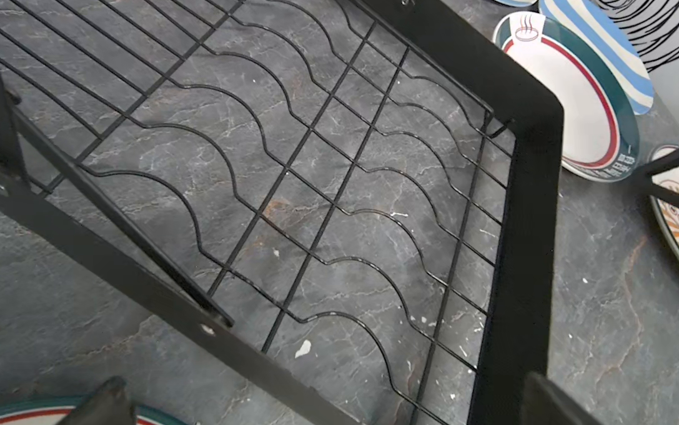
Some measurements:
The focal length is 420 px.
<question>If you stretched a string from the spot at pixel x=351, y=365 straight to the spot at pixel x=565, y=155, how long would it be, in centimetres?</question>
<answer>30.8 centimetres</answer>
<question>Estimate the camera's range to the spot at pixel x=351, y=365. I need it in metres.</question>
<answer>0.253 metres</answer>
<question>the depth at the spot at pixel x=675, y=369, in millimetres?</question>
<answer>390 millimetres</answer>
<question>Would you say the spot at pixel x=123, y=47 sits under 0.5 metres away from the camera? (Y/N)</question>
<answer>Y</answer>
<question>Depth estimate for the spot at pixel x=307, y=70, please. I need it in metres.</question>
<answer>0.306 metres</answer>
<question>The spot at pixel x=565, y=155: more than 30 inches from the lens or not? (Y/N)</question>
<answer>N</answer>
